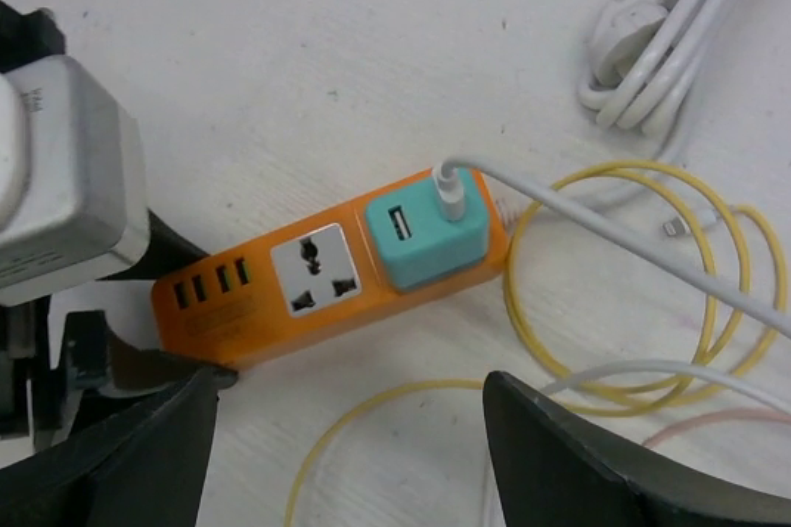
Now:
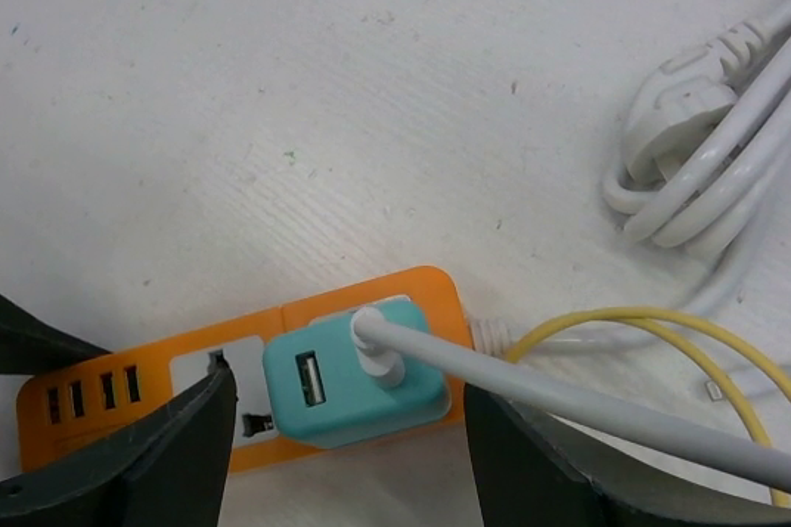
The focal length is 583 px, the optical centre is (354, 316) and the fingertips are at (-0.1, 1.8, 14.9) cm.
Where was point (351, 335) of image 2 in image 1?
[434, 176]
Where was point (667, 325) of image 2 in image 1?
[649, 173]
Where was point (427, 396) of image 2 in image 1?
[481, 224]
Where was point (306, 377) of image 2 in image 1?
[396, 223]
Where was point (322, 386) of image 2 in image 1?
[408, 227]
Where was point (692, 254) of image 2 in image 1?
[647, 134]
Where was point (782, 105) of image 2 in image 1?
[699, 15]
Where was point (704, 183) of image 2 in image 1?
[649, 76]
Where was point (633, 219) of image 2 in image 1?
[602, 111]
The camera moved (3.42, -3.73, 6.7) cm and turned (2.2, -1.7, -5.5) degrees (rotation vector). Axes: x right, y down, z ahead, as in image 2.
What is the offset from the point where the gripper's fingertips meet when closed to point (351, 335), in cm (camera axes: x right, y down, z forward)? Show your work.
In image 1: (434, 176)
Lens distortion: small
With the camera's turn undone = (434, 176) rotated by (-2.2, 1.7, 5.5) degrees = (463, 208)
Shift in y = 208 - 335 = -127 px
Pixels from centre = 208 - 316 = -108 px
Depth = (focal length * move down - pixels from centre * move ahead) / shift = (583 * (-3.73) - (-108) * 6.7) / (-127) = (-2174.59 - (-723.6)) / (-127) = -1450.99 / (-127) = 11.4 cm
Right of the camera = (x - centre x) * depth / focal length = (351 - 354) * 11.4 / 583 = -0.1 cm
Down from the camera = (y - centre y) * depth / focal length = (335 - 316) * 11.4 / 583 = 0.4 cm
From the fingertips = (right, down, depth) - fingertips = (-0.1, 0.4, 11.4) - (-0.1, 1.8, 14.9) = (0.0, -1.4, -3.5) cm
Between the fingers? no
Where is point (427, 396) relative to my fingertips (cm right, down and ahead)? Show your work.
In image 1: (481, 224)
Lens distortion: small
With the camera's turn undone = (481, 224) rotated by (-2.2, 1.7, 5.5) degrees = (506, 260)
Shift in y = 260 - 396 = -136 px
Pixels from centre = 260 - 316 = -56 px
Depth = (focal length * move down - pixels from centre * move ahead) / shift = (583 * (-3.73) - (-56) * 6.7) / (-136) = (-2174.59 - (-375.2)) / (-136) = -1799.39 / (-136) = 13.2 cm
Right of the camera = (x - centre x) * depth / focal length = (427 - 354) * 13.2 / 583 = 1.7 cm
Down from the camera = (y - centre y) * depth / focal length = (396 - 316) * 13.2 / 583 = 1.8 cm
From the fingertips = (right, down, depth) - fingertips = (1.7, 1.8, 13.2) - (-0.1, 1.8, 14.9) = (1.8, 0.0, -1.7) cm
Between the fingers? maybe
